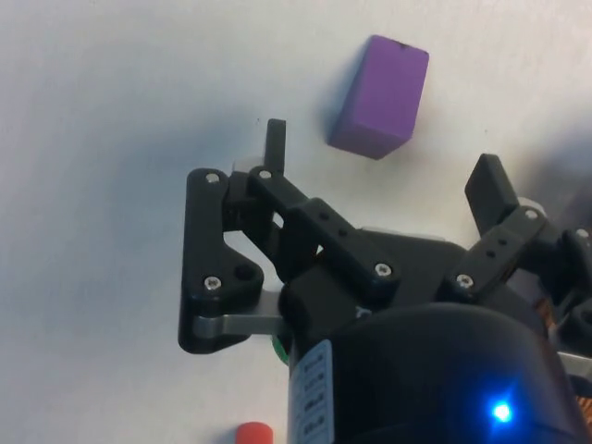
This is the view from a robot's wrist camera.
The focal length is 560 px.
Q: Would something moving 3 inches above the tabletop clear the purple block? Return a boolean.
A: true
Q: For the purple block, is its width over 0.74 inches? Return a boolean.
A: true
